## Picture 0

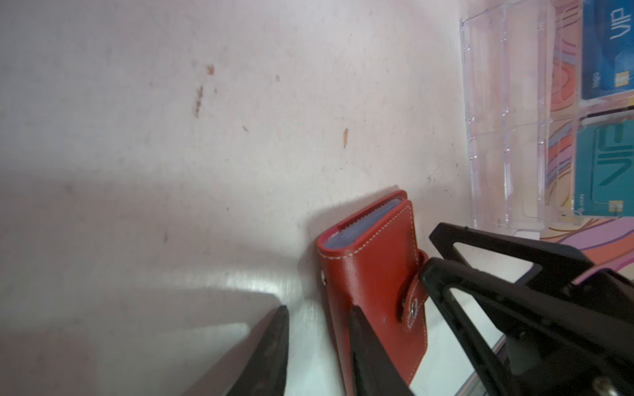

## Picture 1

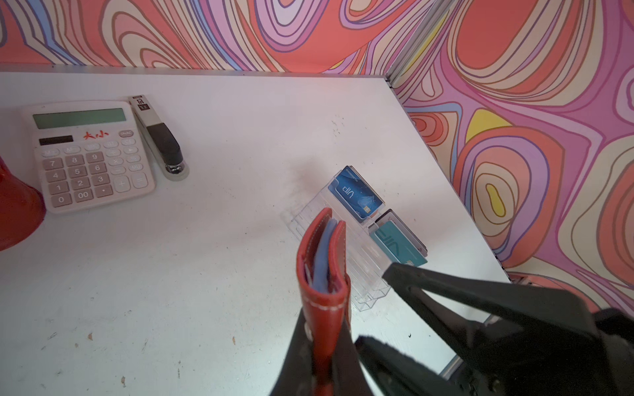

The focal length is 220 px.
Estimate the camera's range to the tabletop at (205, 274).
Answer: About 33.2 cm.
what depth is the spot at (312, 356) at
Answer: About 7.1 cm.
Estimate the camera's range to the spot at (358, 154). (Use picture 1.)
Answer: About 56.5 cm.
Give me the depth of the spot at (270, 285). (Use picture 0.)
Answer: About 9.2 cm.
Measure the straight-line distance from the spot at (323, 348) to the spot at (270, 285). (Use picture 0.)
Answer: About 4.8 cm.
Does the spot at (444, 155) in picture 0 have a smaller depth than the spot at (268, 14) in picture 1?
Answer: Yes.
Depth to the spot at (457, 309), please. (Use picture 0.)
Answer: About 11.7 cm.
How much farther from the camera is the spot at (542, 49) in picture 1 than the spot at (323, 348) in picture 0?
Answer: 38.5 cm.
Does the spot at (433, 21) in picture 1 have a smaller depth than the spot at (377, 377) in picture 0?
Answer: No.
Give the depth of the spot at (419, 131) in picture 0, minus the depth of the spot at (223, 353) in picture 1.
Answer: -14.3 cm.
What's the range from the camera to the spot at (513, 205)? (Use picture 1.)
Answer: About 59.7 cm.
